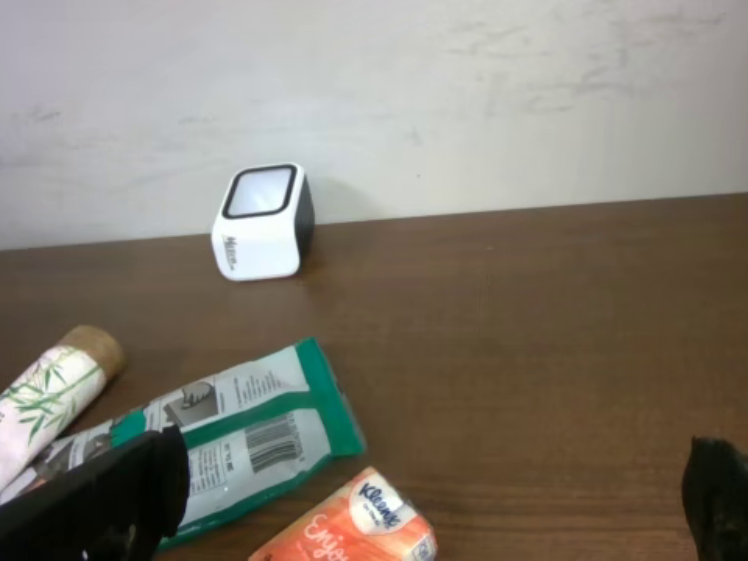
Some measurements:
Q: the orange packet at (390, 527) relative to the jaws, all three axes please
(in mm)
A: 15 mm to the left, 131 mm down, 93 mm forward
Q: Work out how far the small barcode at (273, 435) is from the camera's viewpoint. (in mm)
A: 317 mm
Q: What side-to-side motion aligns the claw with the small barcode at (273, 435) in mm?
A: 95 mm to the left
